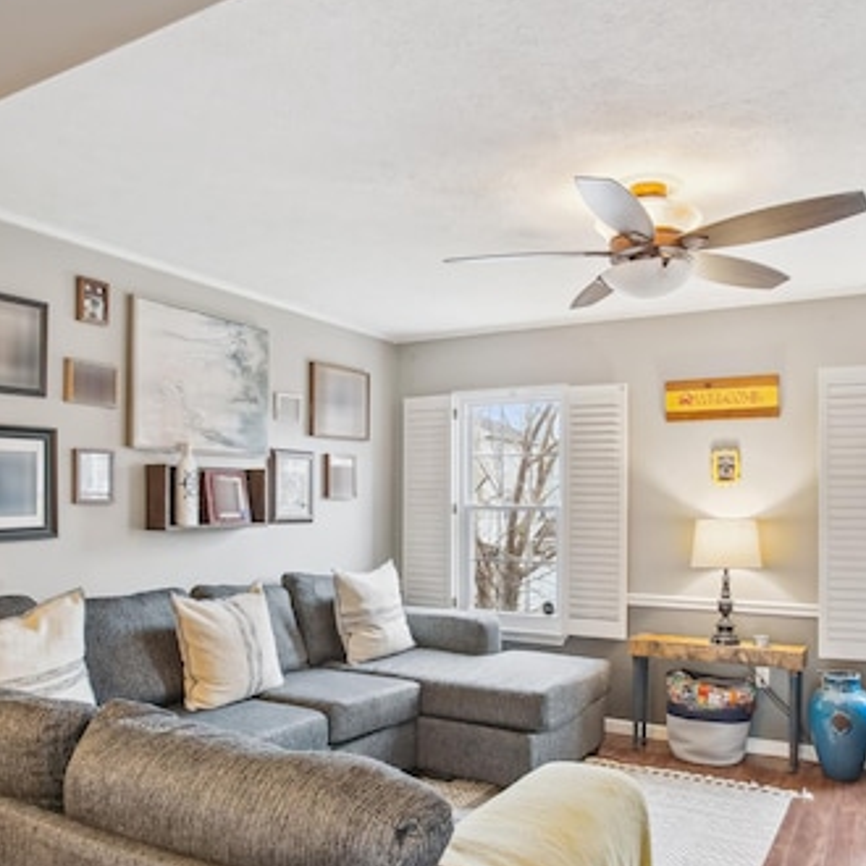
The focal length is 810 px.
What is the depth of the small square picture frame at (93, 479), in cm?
352.9
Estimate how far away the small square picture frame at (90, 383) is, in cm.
351.8
